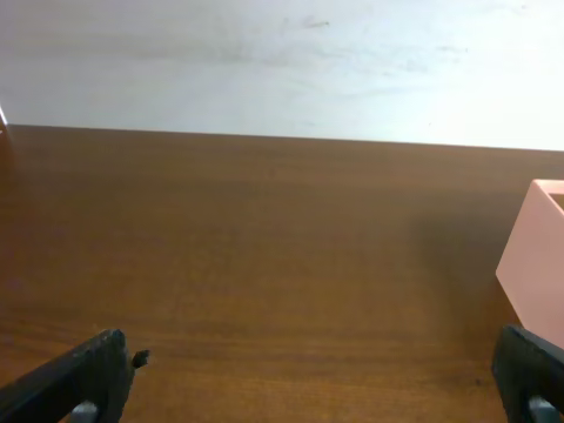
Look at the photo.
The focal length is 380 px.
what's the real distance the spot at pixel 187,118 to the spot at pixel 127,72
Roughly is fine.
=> Approximately 108 mm.
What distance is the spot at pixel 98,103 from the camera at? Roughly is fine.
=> Approximately 640 mm.
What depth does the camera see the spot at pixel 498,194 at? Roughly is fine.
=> Approximately 458 mm.
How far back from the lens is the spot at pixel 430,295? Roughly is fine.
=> Approximately 323 mm.
